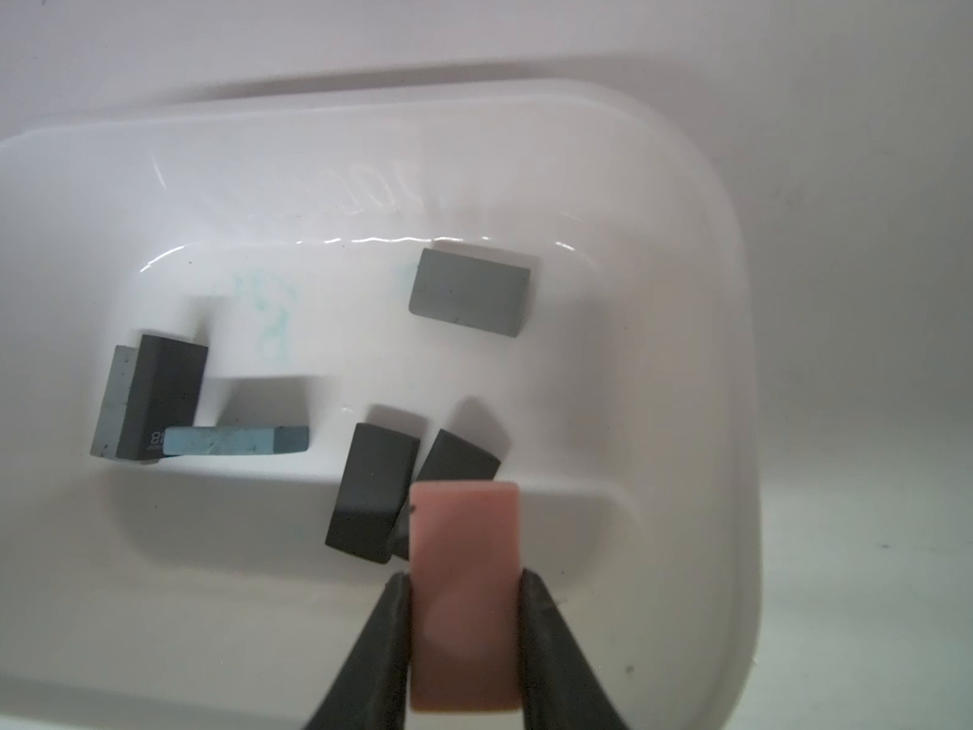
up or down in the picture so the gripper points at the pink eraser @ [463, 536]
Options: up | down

up

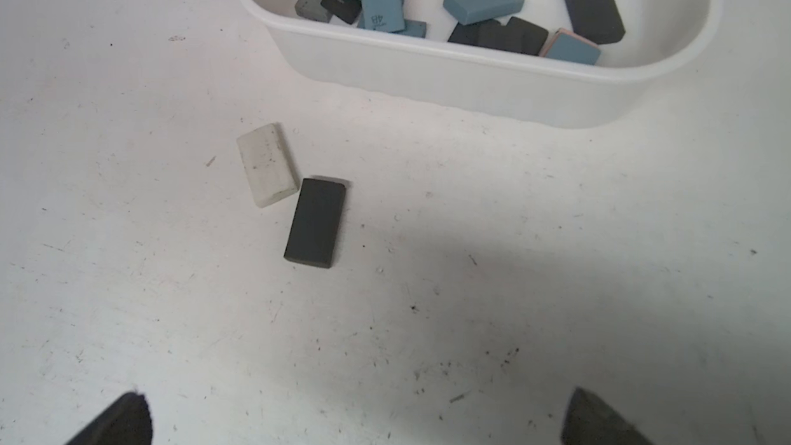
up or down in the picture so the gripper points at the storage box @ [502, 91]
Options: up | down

up

